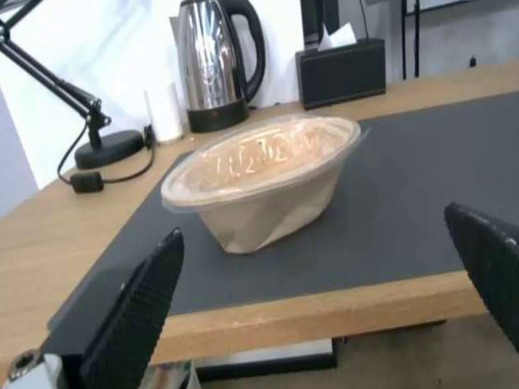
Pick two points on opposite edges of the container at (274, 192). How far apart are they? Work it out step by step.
True size ≈ 12.9 cm
Edge pixels: (243, 129), (294, 231)
Size in the image = √((294 − 243)² + (231 − 129)²) = 114 px
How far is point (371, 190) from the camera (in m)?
0.377
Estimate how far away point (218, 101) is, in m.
0.732
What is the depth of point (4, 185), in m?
0.864
